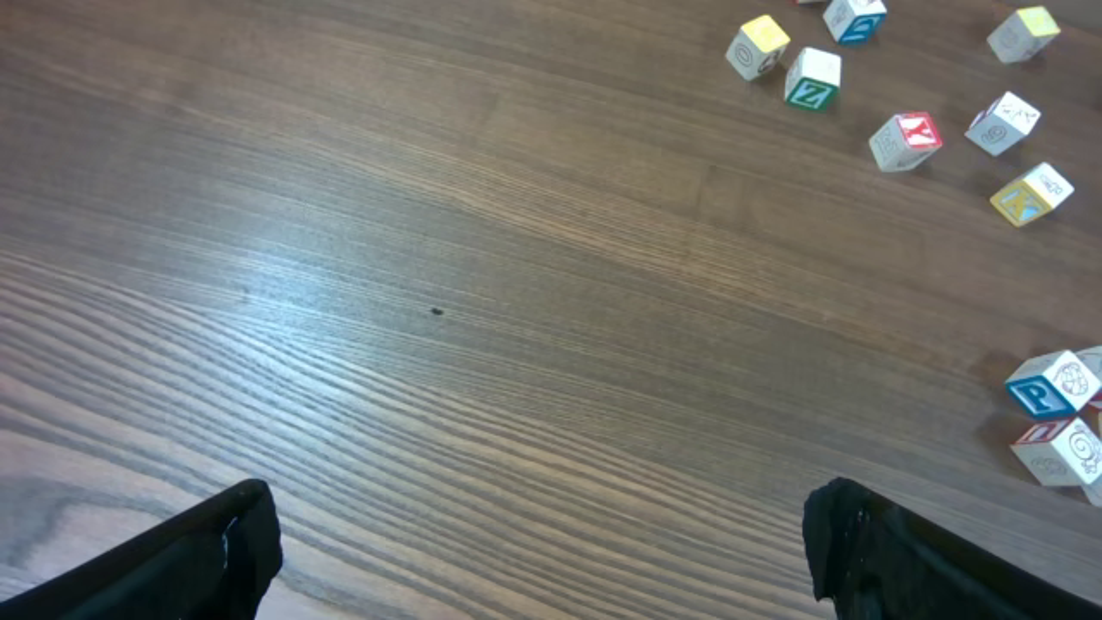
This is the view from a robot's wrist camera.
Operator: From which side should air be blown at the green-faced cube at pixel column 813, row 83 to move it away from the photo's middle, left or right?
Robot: left
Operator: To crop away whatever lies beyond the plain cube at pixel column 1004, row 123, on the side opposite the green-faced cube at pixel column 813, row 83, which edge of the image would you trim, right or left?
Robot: right
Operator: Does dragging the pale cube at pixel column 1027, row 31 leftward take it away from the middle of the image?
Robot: no
